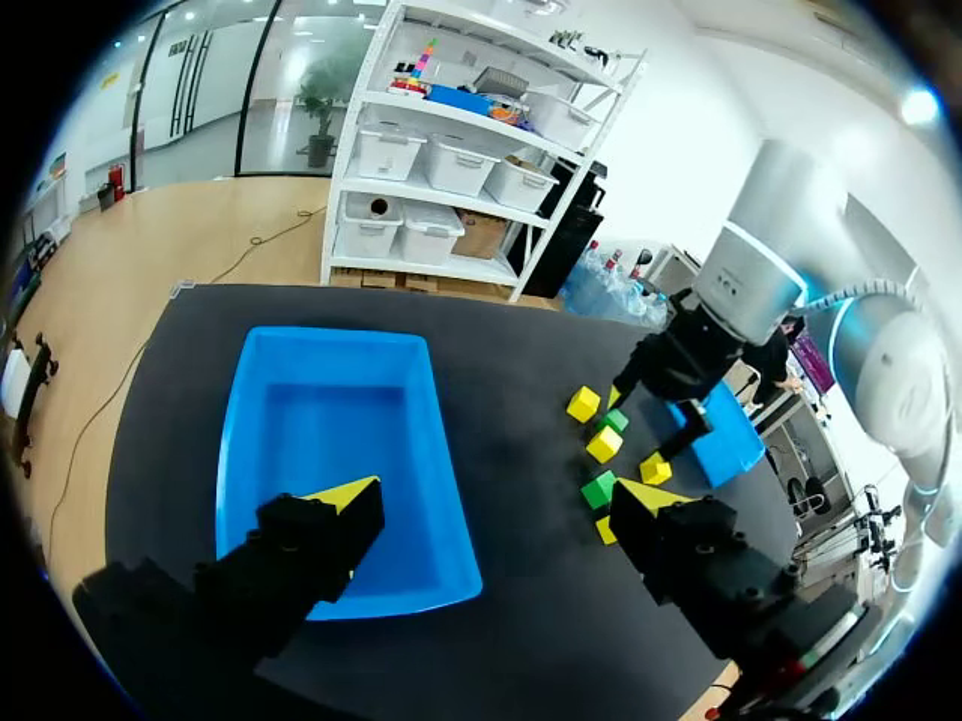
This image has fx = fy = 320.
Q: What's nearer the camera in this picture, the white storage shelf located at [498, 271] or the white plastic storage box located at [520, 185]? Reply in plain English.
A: Closer: the white plastic storage box
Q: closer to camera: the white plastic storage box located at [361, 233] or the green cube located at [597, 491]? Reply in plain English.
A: The green cube, I think.
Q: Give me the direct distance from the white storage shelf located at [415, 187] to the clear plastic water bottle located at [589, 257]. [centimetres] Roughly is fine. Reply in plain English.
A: Just about 128 centimetres.
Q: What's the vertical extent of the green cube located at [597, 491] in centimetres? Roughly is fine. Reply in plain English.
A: It's 3 centimetres tall.
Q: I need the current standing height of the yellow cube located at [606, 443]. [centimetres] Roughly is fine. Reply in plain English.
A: I'd say 3 centimetres.
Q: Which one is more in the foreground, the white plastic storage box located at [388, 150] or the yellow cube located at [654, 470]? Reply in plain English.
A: Closer: the yellow cube
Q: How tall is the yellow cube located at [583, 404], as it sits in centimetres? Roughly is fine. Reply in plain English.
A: Its top is 3 centimetres up.
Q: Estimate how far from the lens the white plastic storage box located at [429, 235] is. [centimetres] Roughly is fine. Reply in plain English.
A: Roughly 141 centimetres from the viewpoint.
